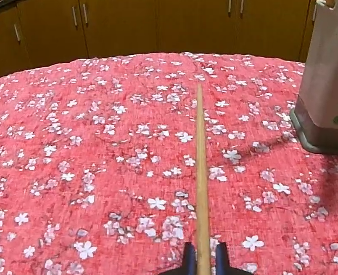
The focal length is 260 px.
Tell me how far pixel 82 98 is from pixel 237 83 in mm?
159

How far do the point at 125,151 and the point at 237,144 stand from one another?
0.08m

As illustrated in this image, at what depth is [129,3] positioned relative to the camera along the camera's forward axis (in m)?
1.16

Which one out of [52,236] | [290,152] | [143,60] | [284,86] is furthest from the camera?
[143,60]

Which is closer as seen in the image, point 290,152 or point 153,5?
point 290,152

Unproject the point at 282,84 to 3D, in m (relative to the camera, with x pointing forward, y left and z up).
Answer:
(0.255, -0.118, 0.060)

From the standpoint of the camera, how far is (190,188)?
0.518ft

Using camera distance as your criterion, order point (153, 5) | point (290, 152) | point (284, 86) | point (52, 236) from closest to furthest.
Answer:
point (52, 236) < point (290, 152) < point (284, 86) < point (153, 5)

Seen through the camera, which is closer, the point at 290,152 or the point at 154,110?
the point at 290,152

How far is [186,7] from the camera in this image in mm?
1165

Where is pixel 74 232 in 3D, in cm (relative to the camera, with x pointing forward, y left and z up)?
(13.8, 5.8, -5.3)

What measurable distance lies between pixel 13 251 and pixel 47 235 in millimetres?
28

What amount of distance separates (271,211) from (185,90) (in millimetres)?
148

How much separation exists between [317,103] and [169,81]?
150 millimetres

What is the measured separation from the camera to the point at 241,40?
125.2 cm

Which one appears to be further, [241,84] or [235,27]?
[235,27]

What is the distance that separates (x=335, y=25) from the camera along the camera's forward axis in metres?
0.12

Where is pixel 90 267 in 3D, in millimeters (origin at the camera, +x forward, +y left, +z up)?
(121, 44, -66)

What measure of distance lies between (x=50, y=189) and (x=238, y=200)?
128 mm

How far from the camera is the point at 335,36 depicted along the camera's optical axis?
0.13 m

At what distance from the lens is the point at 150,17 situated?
1.21 metres

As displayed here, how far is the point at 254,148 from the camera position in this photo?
0.18 m

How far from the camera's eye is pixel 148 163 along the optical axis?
0.18 metres
